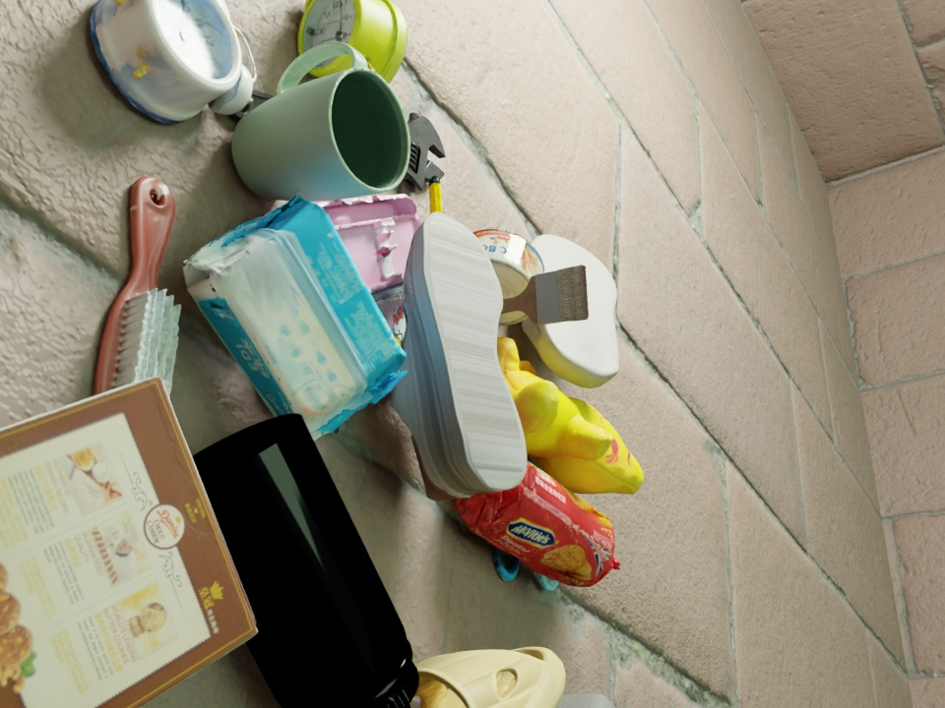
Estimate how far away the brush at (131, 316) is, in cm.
52.6
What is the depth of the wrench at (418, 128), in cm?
74.8
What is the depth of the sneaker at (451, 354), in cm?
69.7
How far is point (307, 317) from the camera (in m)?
0.541
